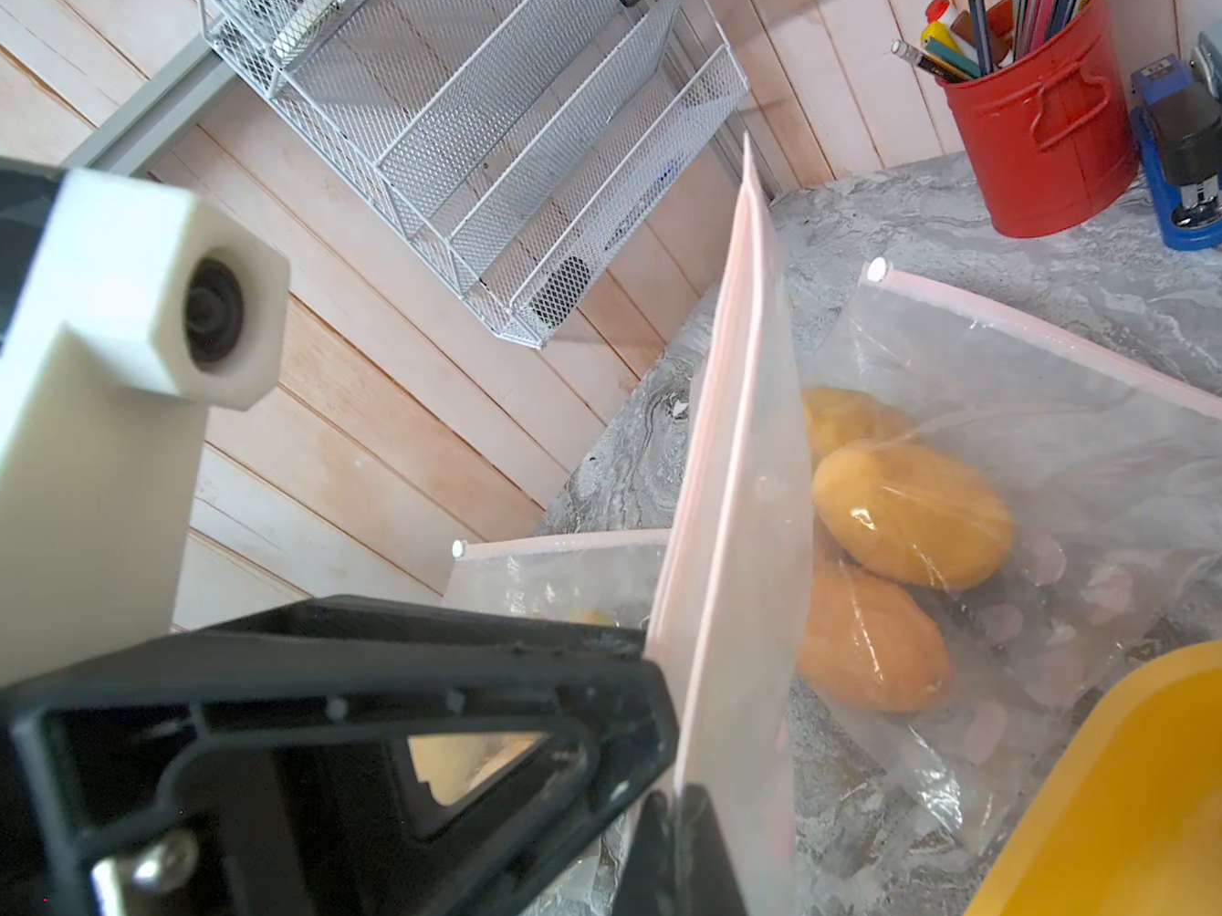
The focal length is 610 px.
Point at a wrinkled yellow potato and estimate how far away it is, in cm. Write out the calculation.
Position in the image: (913, 512)
Endpoints: (886, 577), (935, 451)
Apparent size = √((935 − 886)² + (577 − 451)²) = 135 px
Real size ≈ 6.0 cm
Distance = focal length × real size / apparent size = 610 × 6.0 / 135 = 27.1 cm
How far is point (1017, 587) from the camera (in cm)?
30.4
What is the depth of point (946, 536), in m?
0.278
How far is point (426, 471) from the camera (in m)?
0.657
